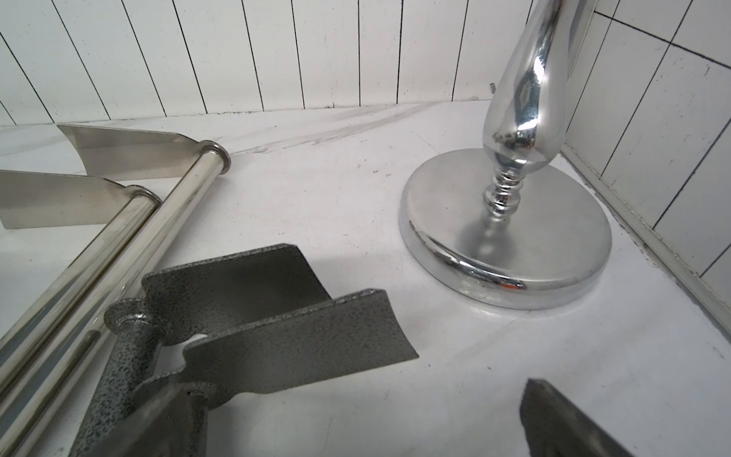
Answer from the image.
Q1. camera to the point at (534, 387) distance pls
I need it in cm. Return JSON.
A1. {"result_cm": 9.7}

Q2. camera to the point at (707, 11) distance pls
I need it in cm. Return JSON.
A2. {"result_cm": 26.5}

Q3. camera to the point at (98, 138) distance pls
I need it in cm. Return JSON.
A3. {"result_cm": 28.9}

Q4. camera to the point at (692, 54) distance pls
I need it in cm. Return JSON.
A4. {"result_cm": 27.9}

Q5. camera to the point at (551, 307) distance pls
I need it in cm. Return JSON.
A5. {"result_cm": 22.3}

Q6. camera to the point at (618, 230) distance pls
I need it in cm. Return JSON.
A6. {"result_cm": 27.5}

